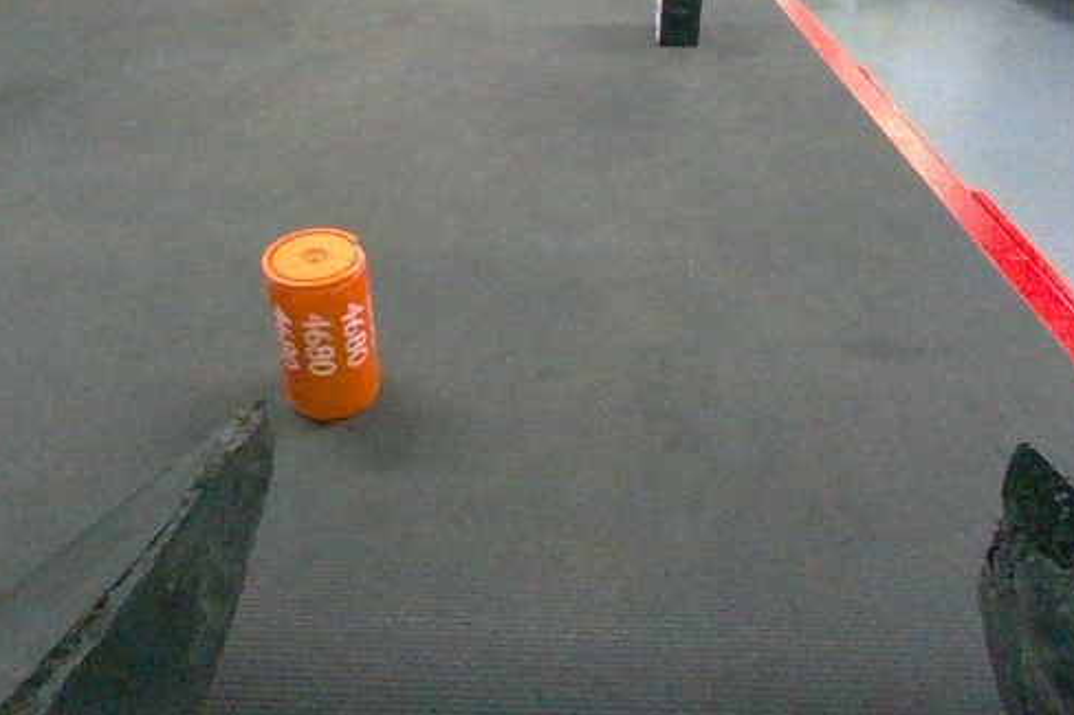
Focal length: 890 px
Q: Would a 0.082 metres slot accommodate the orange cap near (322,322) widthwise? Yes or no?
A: Yes.
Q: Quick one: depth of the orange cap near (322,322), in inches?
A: About 15.2 inches.
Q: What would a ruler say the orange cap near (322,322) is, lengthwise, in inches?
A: About 3.5 inches.
